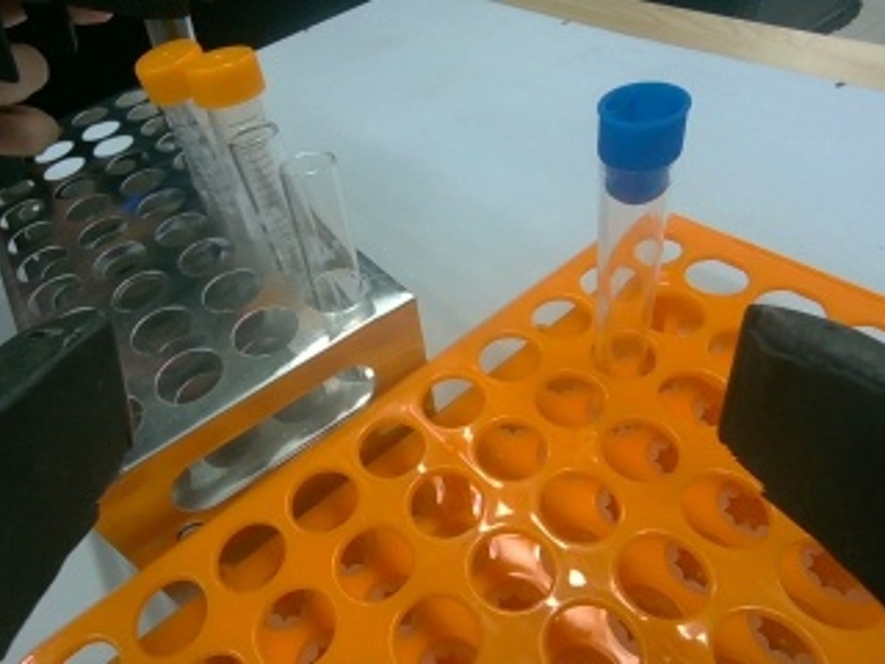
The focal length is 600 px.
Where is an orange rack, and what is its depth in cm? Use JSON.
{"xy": [526, 518], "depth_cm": 14.2}
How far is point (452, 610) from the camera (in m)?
0.133
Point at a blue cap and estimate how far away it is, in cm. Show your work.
Position in the image: (643, 109)
Endpoints: (644, 84), (644, 200)
Apparent size = 200 − 84 = 116 px
Real size ≈ 2.2 cm
Depth = focal length × real size ÷ apparent size = 600 × 2.2 ÷ 116 = 11.4 cm
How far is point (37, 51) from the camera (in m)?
0.240
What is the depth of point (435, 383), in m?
0.175
